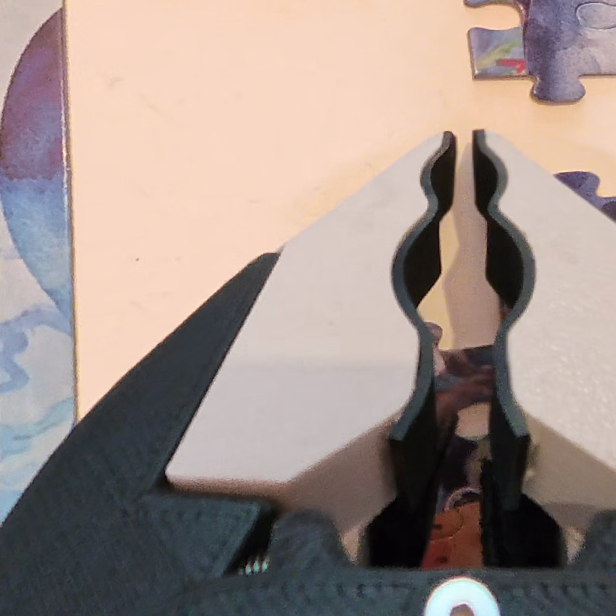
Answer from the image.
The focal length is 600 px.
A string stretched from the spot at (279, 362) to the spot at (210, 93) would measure 3 inches.
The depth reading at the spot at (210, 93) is 6 inches.
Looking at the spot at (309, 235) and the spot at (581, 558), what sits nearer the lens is the spot at (581, 558).
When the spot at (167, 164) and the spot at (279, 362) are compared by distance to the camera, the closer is the spot at (279, 362).
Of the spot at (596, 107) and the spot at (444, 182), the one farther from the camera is the spot at (596, 107).
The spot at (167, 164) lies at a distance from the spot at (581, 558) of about 5 inches.
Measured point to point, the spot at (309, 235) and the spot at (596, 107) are 4 inches apart.
